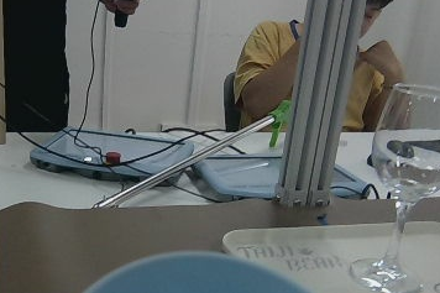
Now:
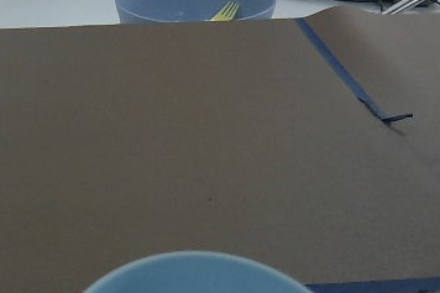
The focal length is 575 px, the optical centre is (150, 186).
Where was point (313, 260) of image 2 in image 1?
out of view
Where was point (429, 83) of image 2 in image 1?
[62, 285]
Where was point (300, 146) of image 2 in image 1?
out of view
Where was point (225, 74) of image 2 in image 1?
out of view
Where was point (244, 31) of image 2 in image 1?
out of view
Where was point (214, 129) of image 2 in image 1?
out of view
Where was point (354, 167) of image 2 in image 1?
out of view
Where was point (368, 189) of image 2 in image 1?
out of view
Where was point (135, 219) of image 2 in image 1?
out of view
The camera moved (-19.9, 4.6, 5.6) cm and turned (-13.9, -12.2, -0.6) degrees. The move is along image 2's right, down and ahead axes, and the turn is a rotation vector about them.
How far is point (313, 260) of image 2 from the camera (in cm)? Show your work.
Same point in image 1: out of view, so can't triangulate
Depth ~ 30.8 cm
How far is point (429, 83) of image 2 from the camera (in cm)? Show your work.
Same point in image 1: (62, 285)
Lens distortion: small
With the camera's turn undone = (62, 285) rotated by (13.9, 12.2, 0.6) degrees = (186, 143)
Disparity in x = 186 - 429 = -243 px
Pixels from centre = 186 - 150 = 36 px
Depth = (focal length * move right - pixels from centre * move ahead) / disparity = (575 * (-19.9) - 36 * 5.6) / (-243) = (-11442.5 - 201.6) / (-243) = -11644.1 / (-243) = 47.9 cm
